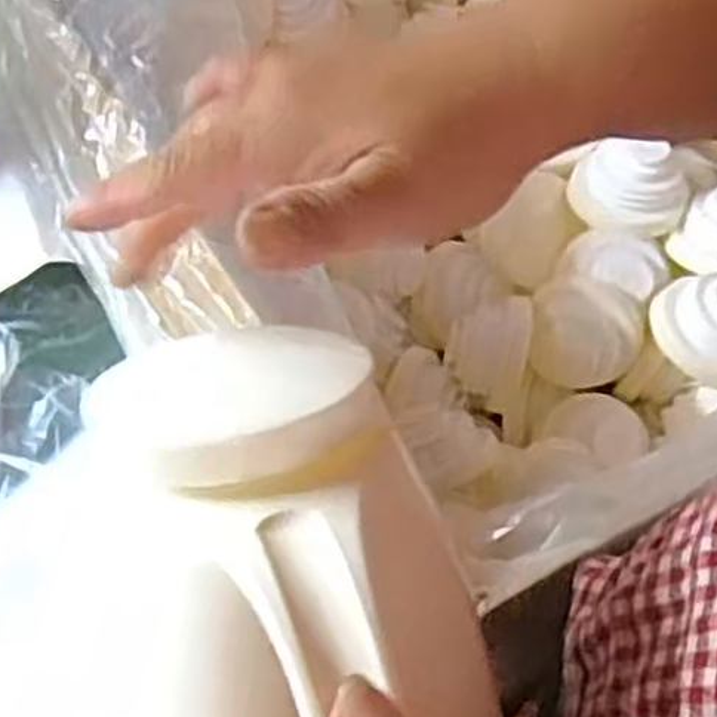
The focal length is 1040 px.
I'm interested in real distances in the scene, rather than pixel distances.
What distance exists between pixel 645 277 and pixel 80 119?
1.455 feet

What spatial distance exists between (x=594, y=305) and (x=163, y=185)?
0.54m

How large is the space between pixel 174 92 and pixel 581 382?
1.299ft

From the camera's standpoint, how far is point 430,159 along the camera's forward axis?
0.29 meters

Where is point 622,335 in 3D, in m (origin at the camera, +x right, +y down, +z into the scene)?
(0.194, -0.015, 0.800)

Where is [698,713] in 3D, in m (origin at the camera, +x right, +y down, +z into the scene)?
(0.092, 0.097, 0.289)

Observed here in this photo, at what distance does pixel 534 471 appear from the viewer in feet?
2.43

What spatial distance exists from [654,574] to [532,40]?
166mm

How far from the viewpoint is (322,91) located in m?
0.30

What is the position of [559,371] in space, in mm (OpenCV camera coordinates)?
(150, 11, 810)

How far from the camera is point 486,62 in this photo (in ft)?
1.00

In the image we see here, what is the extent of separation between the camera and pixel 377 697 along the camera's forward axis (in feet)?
0.79

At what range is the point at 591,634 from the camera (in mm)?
365

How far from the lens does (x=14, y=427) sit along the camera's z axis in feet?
1.98

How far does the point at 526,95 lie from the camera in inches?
12.04

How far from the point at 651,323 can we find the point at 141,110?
0.42 meters

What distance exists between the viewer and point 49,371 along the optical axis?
622 millimetres
